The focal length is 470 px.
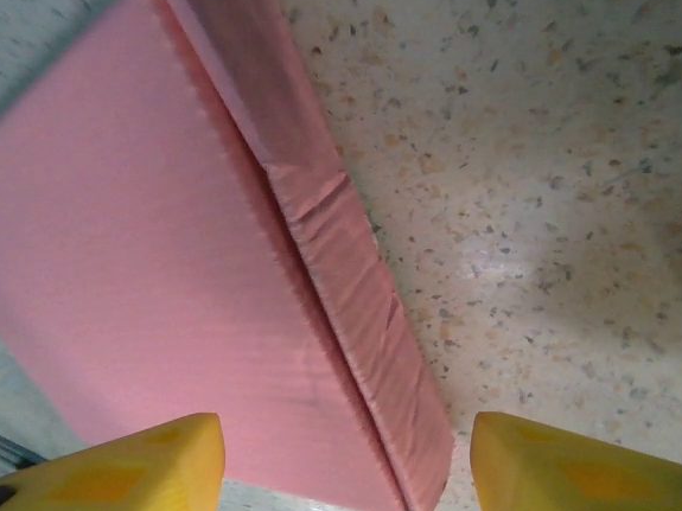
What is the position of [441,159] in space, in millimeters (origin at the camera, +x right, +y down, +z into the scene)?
(21, -20, 98)

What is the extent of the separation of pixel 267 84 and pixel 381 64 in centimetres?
2.4

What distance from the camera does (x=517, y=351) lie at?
4.40 inches

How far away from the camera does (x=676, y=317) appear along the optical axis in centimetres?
9.0

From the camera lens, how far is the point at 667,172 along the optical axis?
0.079m

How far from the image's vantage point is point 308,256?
0.093 m

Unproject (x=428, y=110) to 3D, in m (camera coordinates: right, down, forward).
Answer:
(0.018, -0.029, 0.094)

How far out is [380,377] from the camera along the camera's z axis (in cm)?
10.5

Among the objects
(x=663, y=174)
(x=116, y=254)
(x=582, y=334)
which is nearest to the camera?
(x=663, y=174)

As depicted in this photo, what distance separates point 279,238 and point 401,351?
43 mm

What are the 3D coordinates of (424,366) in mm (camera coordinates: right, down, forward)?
(22, 30, 123)

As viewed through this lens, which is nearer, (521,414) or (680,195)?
(680,195)

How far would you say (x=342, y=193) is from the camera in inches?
4.04

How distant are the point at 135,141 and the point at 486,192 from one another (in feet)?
0.248

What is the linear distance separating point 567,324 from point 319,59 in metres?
0.079

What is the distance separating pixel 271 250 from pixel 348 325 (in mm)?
23

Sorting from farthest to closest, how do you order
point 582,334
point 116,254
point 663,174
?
point 116,254 > point 582,334 > point 663,174

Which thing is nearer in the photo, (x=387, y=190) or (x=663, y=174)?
(x=663, y=174)

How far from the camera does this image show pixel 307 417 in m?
0.115

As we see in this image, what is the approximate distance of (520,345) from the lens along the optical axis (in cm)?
11.1

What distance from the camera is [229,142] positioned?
0.288 feet

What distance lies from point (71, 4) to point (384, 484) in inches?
5.98

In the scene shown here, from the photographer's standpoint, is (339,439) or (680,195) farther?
(339,439)
